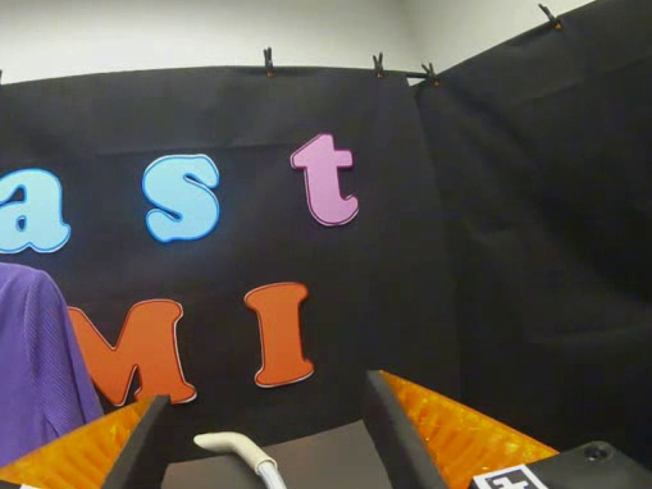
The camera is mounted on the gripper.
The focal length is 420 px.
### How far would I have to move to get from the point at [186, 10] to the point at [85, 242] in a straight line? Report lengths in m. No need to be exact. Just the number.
1.43

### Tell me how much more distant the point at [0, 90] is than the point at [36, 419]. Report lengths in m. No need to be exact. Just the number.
0.56

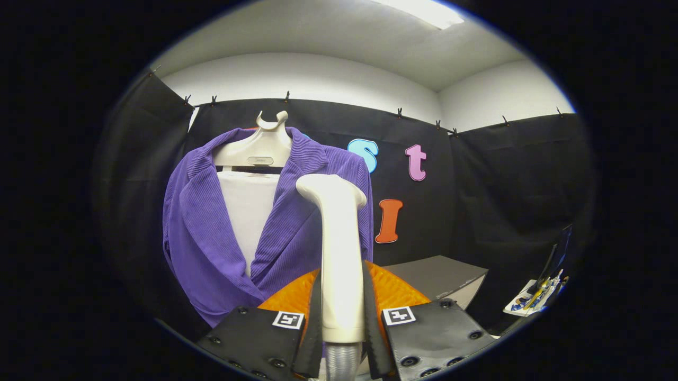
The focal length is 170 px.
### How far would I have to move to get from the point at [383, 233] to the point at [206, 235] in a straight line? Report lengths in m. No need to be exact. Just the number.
0.96

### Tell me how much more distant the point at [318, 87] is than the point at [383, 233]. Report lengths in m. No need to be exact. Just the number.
0.37

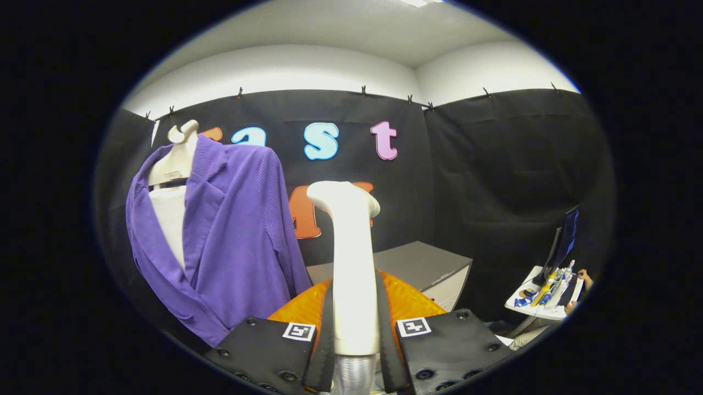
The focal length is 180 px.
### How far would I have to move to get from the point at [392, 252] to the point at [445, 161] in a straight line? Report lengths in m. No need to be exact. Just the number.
0.90

